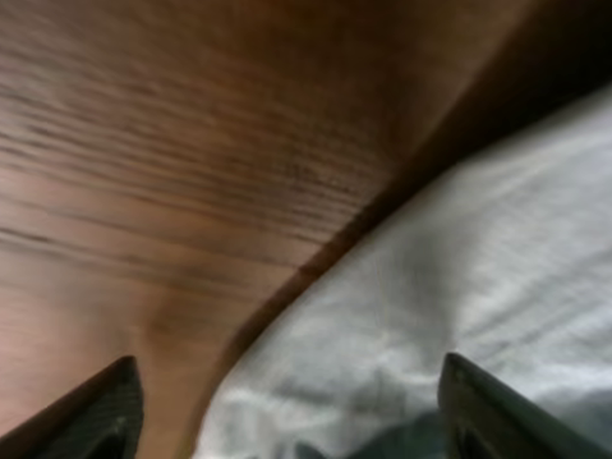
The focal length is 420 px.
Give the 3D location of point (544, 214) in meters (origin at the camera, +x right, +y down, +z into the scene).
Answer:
(0.042, -0.003, 0.074)

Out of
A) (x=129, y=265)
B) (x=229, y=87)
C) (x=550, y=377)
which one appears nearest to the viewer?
(x=229, y=87)

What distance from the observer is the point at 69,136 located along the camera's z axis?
6.5 cm

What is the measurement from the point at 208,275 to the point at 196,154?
1.06 inches

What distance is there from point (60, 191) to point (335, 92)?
0.050m

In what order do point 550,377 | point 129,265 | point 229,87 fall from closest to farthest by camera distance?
point 229,87, point 129,265, point 550,377

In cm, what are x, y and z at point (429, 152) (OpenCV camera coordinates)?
(2.0, -1.2, 6.8)

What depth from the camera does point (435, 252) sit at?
0.263ft

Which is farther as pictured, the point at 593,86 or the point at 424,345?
the point at 424,345

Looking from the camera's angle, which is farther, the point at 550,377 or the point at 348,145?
the point at 550,377

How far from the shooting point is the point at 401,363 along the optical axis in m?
0.097

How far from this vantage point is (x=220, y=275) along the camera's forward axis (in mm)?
83

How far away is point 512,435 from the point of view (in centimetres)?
6.6

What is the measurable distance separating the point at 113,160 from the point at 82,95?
0.036 feet

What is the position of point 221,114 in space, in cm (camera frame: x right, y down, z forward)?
(-1.3, -1.8, 6.4)

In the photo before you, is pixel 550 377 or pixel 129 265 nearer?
pixel 129 265

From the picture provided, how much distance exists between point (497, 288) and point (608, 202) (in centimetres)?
2.5

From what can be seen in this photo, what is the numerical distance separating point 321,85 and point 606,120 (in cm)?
4.2

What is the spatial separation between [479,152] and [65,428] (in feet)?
0.260

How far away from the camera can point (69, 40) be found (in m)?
0.056

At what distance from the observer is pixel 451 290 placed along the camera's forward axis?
0.086 m

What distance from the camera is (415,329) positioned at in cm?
9.2

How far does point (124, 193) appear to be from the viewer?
7.1 centimetres
